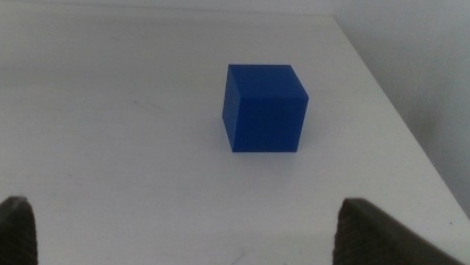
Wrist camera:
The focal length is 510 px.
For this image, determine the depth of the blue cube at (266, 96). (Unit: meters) 0.379 m
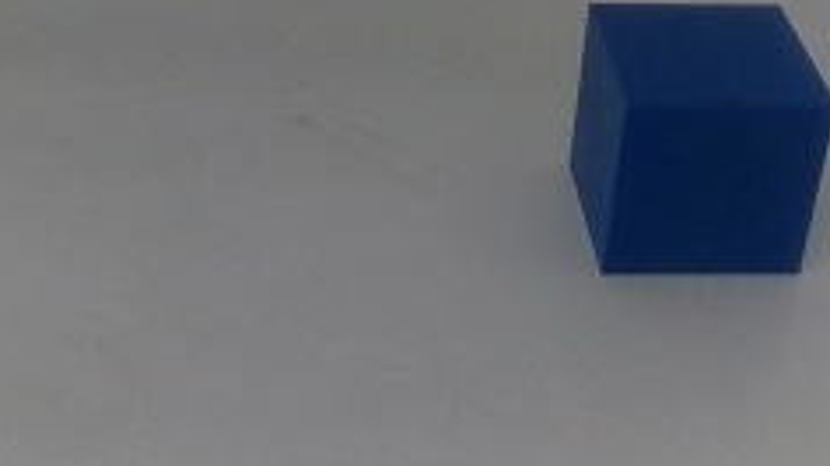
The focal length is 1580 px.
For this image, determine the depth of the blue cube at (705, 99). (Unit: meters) 0.380 m
